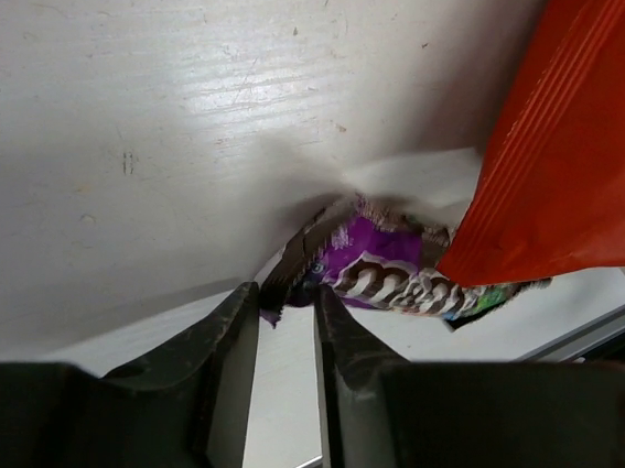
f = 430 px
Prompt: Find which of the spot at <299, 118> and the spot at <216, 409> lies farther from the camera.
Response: the spot at <299, 118>

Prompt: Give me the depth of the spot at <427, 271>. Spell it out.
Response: fifteen centimetres

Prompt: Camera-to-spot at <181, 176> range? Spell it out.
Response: twelve centimetres

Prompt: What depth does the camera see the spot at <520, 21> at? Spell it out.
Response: fifteen centimetres

